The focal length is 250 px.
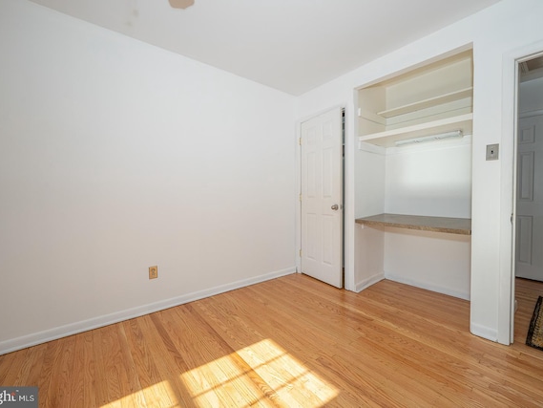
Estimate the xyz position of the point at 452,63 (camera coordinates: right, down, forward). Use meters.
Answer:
(1.92, -1.48, 2.57)

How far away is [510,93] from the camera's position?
173 cm

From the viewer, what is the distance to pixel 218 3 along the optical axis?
1857 mm

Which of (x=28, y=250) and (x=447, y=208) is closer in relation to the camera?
(x=28, y=250)

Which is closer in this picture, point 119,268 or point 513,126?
point 513,126

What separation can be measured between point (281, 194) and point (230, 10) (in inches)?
81.2

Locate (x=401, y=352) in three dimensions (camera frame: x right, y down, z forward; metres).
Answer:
(0.94, 1.07, 1.76)

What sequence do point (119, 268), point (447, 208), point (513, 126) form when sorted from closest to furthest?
point (513, 126) → point (119, 268) → point (447, 208)

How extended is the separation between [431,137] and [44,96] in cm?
358

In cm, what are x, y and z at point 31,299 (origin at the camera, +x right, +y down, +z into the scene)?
(-183, 73, 193)

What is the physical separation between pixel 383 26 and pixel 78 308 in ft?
11.4

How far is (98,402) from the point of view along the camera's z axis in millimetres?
1412

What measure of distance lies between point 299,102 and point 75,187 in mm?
2797

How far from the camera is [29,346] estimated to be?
1.92m

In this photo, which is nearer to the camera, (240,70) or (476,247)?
(476,247)

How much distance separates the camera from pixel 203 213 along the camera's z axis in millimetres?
2739

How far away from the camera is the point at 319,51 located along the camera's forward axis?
96.0 inches

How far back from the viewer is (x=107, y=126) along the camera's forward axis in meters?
2.20

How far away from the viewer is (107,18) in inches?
80.7

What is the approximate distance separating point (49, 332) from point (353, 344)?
2376mm

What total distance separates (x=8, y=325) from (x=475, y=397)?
10.2ft

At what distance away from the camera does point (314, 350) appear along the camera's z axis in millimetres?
1821

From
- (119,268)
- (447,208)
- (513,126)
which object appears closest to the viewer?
(513,126)
